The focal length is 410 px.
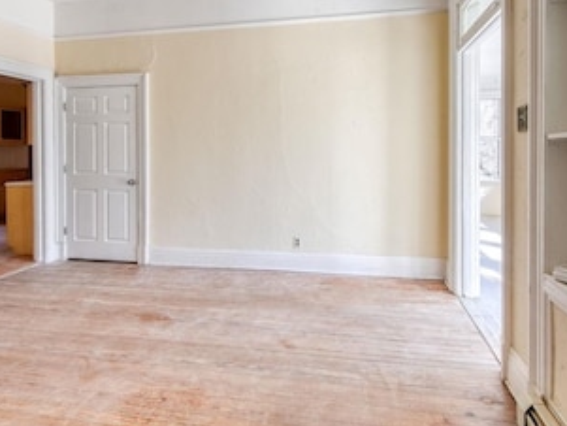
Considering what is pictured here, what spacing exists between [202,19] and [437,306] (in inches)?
129

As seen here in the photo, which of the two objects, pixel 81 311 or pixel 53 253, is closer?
pixel 81 311

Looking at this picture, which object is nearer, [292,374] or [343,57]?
[292,374]

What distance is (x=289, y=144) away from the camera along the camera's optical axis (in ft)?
12.8

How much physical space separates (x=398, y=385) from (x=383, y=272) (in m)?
1.73

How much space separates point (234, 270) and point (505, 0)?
318 centimetres

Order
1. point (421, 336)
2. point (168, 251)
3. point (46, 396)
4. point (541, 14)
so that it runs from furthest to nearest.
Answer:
point (168, 251) > point (421, 336) > point (46, 396) > point (541, 14)

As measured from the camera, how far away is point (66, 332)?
2.87m

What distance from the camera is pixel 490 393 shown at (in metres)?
2.17

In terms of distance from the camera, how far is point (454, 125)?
10.6 ft

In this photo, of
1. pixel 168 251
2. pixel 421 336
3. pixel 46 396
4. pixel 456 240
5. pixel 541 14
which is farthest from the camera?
pixel 168 251

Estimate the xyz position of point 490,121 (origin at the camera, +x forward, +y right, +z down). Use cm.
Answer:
(699, 365, -168)

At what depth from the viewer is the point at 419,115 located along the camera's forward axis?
3612 millimetres

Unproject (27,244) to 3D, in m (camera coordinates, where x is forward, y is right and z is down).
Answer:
(4.86, -2.90, 0.27)

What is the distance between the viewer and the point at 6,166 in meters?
7.49

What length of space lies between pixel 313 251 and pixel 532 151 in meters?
2.52

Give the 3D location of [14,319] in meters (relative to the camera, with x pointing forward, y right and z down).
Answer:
(3.08, -1.87, 0.69)

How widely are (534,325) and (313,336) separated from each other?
1.32 m

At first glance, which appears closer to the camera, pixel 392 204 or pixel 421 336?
pixel 421 336

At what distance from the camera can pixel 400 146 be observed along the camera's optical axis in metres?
3.70

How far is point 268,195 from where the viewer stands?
4.04 m

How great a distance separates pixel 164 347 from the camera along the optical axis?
2662mm

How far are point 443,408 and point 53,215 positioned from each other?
4048 millimetres
